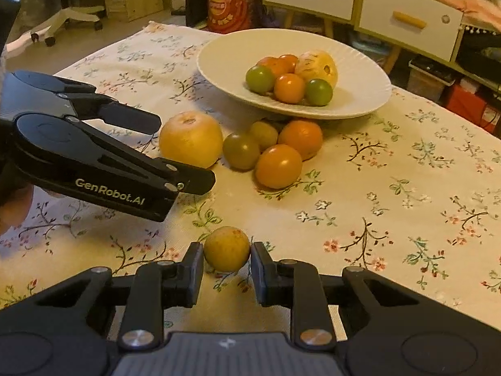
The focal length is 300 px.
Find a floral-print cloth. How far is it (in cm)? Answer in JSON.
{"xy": [410, 194], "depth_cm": 21.9}
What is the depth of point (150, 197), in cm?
13.5
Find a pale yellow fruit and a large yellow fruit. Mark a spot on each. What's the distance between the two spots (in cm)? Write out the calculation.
Pale yellow fruit: pixel (227, 243), depth ≈ 13.9 cm
Large yellow fruit: pixel (191, 137), depth ≈ 22.2 cm
Gap across the image ≈ 6.7 cm
Depth gap = 22.2 - 13.9 = 8.3 cm
Straight-line distance = √(gap across the image² + depth gap²) = √(6.7² + 8.3²) = 10.7 cm
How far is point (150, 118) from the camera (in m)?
0.251
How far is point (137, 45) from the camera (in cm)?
43.7
